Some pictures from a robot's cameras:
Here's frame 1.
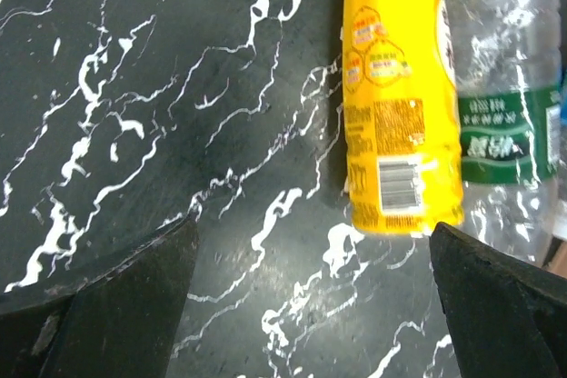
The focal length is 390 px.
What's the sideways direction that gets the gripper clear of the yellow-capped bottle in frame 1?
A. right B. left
B

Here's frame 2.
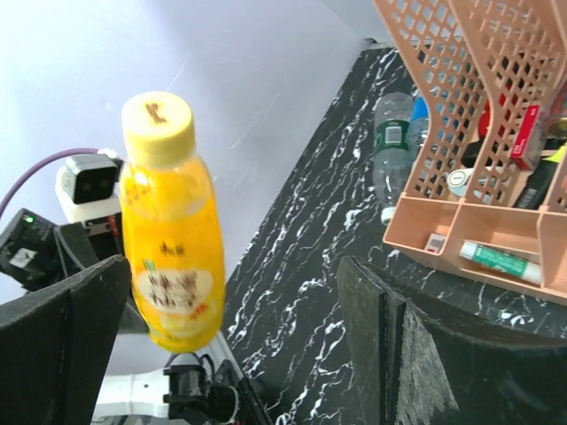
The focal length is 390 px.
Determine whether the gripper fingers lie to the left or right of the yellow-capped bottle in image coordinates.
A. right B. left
A

